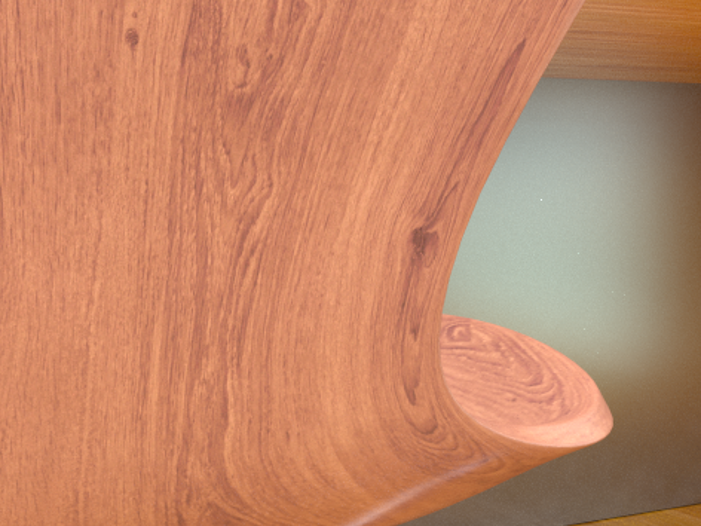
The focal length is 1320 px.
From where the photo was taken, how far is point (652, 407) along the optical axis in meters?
1.70

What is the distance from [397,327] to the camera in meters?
0.27

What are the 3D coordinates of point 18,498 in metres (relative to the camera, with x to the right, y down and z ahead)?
(-0.06, 0.04, 0.24)

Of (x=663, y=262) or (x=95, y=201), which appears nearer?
(x=95, y=201)

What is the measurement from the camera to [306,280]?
0.26 metres

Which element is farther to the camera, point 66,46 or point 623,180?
point 623,180

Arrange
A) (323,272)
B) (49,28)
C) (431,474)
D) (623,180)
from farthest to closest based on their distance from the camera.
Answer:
(623,180) > (431,474) > (323,272) > (49,28)

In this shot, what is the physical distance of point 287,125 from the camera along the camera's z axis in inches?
9.9

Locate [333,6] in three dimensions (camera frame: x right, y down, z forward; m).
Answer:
(0.00, -0.05, 0.25)

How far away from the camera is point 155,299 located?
25 cm

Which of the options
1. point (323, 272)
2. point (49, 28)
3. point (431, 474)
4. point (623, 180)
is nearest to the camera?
point (49, 28)

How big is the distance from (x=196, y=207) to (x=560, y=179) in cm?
139

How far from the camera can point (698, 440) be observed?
1740mm

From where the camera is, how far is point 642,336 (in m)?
1.68

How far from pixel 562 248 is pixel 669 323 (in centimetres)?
20

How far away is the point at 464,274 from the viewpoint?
1.55 meters

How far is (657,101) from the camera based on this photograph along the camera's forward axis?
65.7 inches

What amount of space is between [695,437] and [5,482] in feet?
5.24

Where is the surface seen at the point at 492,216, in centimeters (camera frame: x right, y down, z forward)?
(17, -6, 156)

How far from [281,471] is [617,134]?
1.43 meters

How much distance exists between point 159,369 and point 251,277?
0.08 ft

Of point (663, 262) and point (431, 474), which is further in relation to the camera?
point (663, 262)

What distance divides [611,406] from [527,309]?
0.19 m
